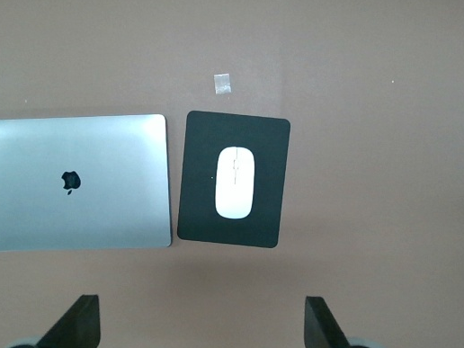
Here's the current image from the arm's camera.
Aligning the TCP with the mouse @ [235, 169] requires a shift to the right.
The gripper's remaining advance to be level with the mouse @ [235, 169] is 39 centimeters.
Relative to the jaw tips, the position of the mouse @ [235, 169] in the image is higher.
